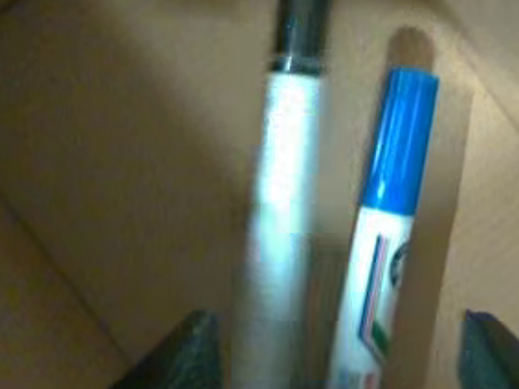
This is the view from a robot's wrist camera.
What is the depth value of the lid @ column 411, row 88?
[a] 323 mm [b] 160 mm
b
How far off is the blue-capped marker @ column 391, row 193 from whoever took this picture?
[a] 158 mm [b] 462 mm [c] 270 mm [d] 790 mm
a
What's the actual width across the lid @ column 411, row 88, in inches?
0.5 in
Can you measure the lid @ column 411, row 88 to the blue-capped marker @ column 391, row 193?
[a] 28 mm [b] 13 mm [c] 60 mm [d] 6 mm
a
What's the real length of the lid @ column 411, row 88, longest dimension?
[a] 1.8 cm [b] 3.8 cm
b
